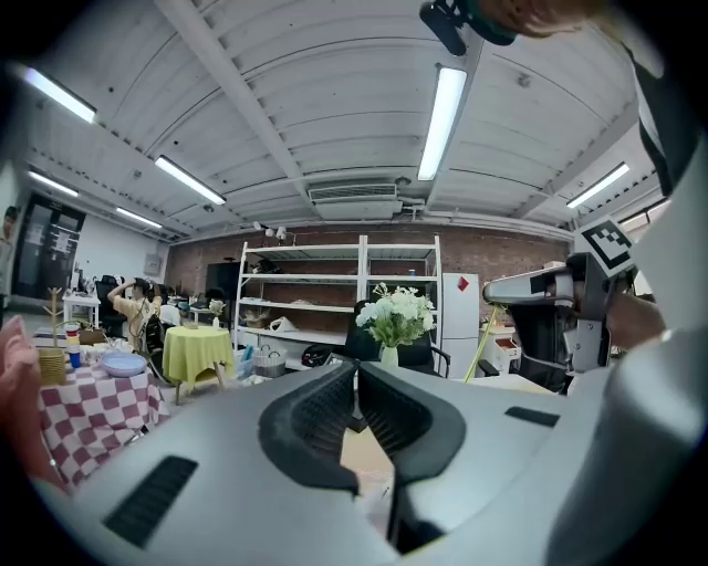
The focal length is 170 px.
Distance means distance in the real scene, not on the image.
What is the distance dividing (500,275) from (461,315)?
1462mm

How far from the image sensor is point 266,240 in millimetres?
2896

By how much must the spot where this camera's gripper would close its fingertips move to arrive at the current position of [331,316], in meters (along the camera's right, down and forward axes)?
(-0.378, 0.523, 2.609)

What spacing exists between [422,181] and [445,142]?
108.6 cm

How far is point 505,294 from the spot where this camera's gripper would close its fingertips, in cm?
17.2

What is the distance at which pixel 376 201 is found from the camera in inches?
91.37

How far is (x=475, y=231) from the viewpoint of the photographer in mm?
2594

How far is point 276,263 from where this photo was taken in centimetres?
299.2

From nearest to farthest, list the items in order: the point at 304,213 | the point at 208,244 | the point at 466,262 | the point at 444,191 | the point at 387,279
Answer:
the point at 387,279, the point at 444,191, the point at 466,262, the point at 304,213, the point at 208,244

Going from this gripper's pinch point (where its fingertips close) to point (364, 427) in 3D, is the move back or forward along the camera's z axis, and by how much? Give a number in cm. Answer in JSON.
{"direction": "forward", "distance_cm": 19.5}

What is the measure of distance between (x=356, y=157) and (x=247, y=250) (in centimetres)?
216.1

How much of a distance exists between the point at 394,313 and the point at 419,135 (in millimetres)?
2018

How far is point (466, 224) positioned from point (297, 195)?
2950mm

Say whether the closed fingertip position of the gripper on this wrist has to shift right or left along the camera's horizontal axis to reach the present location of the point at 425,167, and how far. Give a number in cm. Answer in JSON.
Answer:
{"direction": "right", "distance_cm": 73.9}

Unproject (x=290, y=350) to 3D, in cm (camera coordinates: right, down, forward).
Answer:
(-106.8, 116.8, 260.8)

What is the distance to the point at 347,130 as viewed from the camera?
4.724 ft

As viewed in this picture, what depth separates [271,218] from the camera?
3.187 m

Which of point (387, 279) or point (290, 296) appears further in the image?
point (290, 296)

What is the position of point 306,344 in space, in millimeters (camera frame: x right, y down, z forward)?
(-770, 1031, 2611)

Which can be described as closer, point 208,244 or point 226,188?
point 226,188

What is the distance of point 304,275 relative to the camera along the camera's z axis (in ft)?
7.537

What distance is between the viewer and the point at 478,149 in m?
1.390

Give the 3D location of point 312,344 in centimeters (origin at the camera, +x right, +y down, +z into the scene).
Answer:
(-67.1, 102.0, 259.3)

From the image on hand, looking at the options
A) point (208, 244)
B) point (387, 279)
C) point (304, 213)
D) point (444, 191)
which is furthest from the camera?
point (208, 244)

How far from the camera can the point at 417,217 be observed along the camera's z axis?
255.3cm

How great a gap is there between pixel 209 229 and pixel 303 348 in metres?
3.900

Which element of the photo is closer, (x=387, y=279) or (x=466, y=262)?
(x=387, y=279)
